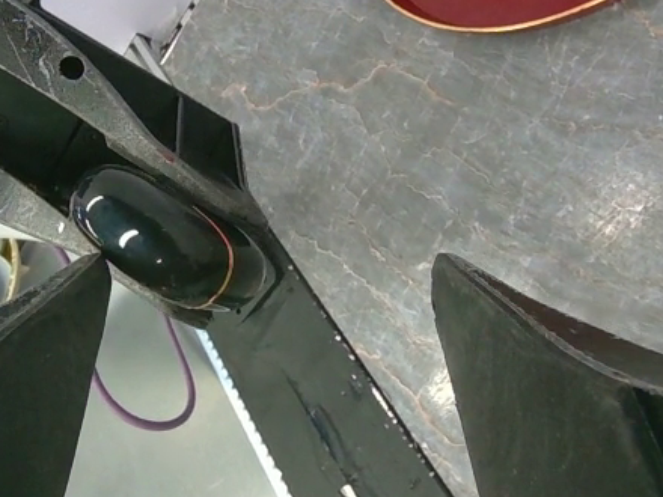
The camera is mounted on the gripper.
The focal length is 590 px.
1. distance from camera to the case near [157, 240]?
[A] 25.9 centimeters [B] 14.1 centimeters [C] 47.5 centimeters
B
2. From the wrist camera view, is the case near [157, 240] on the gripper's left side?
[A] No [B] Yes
B
